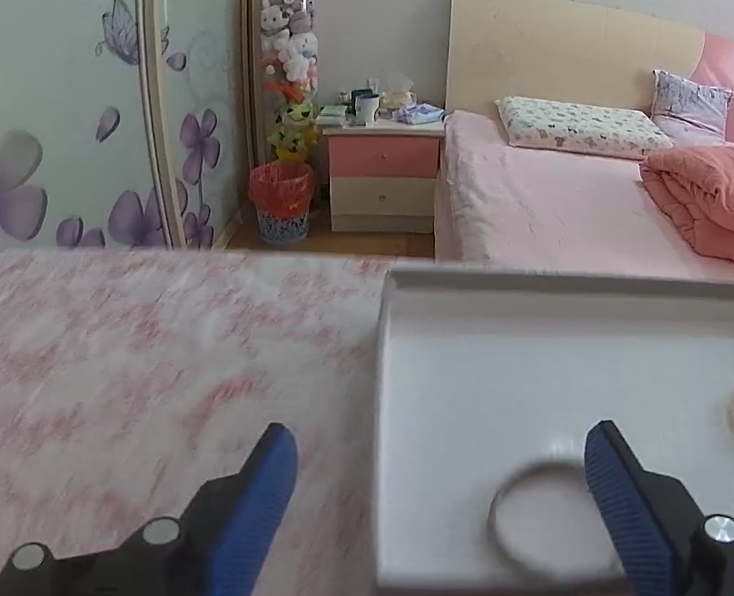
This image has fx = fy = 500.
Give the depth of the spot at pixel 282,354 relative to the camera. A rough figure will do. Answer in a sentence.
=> It's 31 cm away.
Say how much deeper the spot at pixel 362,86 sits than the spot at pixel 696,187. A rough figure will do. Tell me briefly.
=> 102 cm farther.
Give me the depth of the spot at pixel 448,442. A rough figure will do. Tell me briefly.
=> Depth: 24 cm.
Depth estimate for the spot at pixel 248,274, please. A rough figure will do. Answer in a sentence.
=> That's 39 cm.
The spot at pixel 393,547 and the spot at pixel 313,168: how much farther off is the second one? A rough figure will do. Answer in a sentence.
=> The spot at pixel 313,168 is farther by 187 cm.
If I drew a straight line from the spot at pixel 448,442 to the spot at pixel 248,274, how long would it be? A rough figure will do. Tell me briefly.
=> 22 cm or so.
